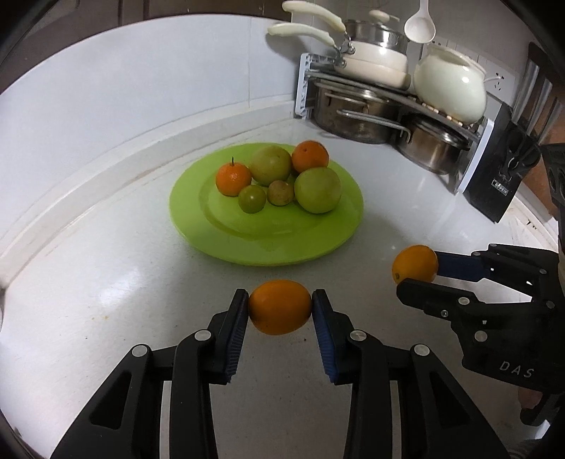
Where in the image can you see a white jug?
(450, 84)

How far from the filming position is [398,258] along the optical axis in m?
0.132

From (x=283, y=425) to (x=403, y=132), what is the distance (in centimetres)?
49.9

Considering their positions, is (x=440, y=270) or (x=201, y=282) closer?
(x=440, y=270)

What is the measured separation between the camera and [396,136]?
0.396 m

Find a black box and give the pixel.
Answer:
[493, 176]

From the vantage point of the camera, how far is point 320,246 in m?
0.188

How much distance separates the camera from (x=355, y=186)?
0.247 metres

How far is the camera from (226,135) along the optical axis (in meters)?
0.362

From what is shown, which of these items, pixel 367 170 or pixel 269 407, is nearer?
pixel 269 407

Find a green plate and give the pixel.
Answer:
[226,243]

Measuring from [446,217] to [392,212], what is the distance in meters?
0.109

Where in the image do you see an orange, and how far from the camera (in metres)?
(280,311), 0.105 metres

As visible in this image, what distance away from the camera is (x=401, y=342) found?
14.5 cm

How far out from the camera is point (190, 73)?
0.244 meters

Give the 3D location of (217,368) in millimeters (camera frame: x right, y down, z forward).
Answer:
(-22, 45, 64)

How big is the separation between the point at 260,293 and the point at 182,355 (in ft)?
0.178

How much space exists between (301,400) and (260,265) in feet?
0.354

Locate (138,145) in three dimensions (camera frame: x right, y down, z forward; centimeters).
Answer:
(-21.4, -14.2, 25.3)

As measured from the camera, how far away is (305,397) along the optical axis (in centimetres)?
11.9

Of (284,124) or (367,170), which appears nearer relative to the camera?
(367,170)
